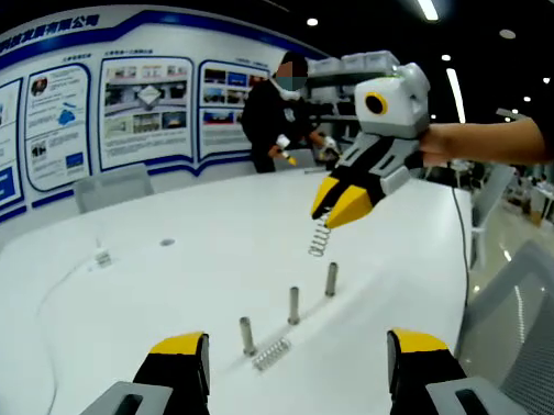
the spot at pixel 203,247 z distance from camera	20.0 inches
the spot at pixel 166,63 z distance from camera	68.5 inches
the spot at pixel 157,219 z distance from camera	27.1 inches
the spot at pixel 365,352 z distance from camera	9.0 inches
